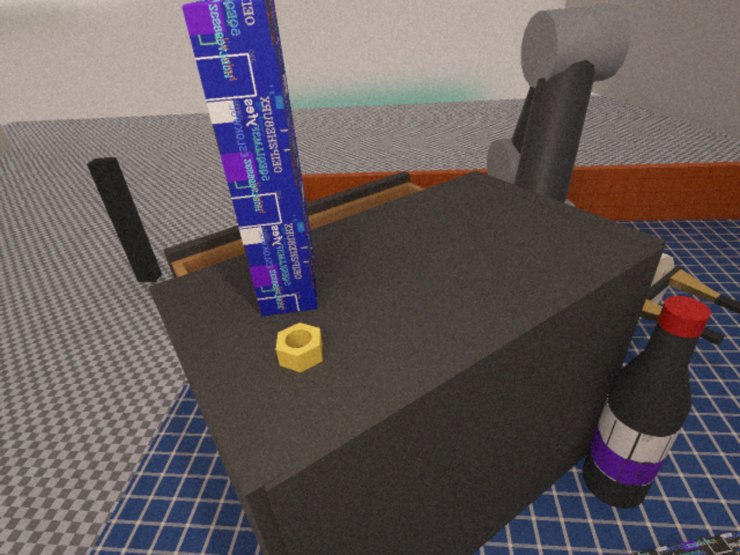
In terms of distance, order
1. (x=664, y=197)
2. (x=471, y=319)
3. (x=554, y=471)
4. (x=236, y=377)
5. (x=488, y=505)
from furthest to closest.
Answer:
1. (x=664, y=197)
2. (x=554, y=471)
3. (x=488, y=505)
4. (x=471, y=319)
5. (x=236, y=377)

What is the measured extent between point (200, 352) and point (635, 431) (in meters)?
0.362

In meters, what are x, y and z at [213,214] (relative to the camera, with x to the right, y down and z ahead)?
(-0.949, -0.382, 2.701)

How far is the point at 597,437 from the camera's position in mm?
434

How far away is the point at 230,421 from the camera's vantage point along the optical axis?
0.236 meters

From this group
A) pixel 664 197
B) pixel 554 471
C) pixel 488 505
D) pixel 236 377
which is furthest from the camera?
pixel 664 197

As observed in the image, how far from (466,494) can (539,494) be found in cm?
16.0

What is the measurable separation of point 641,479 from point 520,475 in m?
0.120

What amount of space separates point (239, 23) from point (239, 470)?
21.2cm

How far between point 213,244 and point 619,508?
0.486m

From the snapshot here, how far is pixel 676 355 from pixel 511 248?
15.0 centimetres

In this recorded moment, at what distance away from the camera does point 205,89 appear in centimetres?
22.5

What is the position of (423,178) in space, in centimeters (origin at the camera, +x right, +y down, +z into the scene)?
(10.9, -20.1, 90.7)

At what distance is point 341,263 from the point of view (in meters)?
0.360

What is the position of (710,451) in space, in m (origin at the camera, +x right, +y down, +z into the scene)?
(0.373, 0.190, 0.488)

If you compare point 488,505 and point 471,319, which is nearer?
point 471,319

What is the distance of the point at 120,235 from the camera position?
1976 mm

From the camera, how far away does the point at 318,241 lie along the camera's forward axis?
0.392m

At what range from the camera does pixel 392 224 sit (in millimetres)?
408

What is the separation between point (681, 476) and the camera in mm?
466

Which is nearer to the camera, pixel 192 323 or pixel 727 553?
pixel 192 323

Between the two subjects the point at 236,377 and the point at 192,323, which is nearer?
the point at 236,377

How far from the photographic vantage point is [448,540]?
36.4cm
